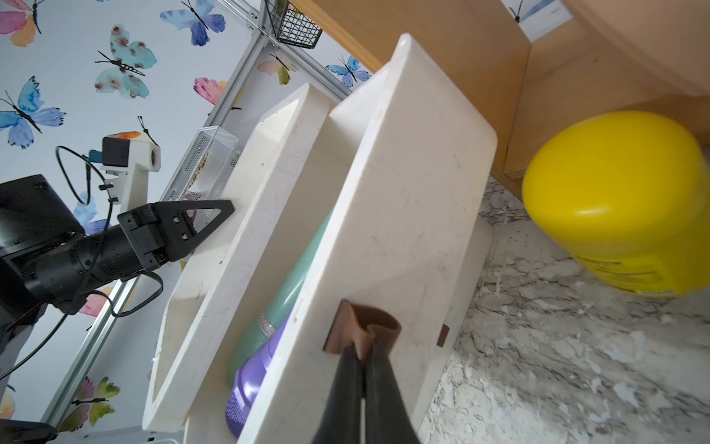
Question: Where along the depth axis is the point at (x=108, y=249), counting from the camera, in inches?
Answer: 10.8 in.

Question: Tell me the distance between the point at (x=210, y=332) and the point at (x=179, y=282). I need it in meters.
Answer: 0.197 m.

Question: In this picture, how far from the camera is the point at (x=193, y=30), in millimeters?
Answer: 635 mm.

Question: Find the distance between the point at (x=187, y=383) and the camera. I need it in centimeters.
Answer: 17.6 cm.

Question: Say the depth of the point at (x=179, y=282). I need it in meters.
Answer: 0.328 m.

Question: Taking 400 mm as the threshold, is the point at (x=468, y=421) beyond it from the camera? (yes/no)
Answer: No.

